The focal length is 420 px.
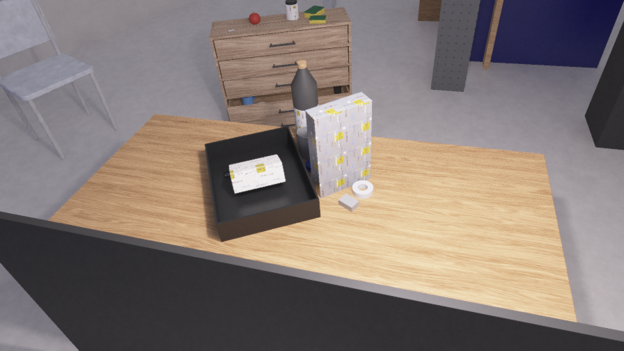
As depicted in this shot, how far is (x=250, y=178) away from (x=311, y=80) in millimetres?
381

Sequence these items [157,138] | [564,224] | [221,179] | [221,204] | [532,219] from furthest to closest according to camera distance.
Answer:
1. [564,224]
2. [157,138]
3. [221,179]
4. [221,204]
5. [532,219]

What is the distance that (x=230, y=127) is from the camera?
5.472 feet

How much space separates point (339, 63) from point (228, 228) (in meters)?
1.59

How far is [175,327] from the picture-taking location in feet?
3.84

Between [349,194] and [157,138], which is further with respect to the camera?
[157,138]

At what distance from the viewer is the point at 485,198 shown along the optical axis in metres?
1.27

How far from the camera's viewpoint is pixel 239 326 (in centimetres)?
105.2

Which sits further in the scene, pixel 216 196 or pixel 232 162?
pixel 232 162

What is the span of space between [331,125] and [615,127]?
1.93 metres

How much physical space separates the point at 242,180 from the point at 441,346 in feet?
2.42

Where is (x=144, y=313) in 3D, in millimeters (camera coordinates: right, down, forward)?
(-462, 379, 1162)

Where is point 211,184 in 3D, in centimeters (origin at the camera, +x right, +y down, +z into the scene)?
(-31.0, 2.9, 129.6)

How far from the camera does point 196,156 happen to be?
1.54 metres

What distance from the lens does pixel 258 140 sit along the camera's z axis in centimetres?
150.8

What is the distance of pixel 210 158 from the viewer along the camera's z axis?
1501 millimetres

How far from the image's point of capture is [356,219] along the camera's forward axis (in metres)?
1.24
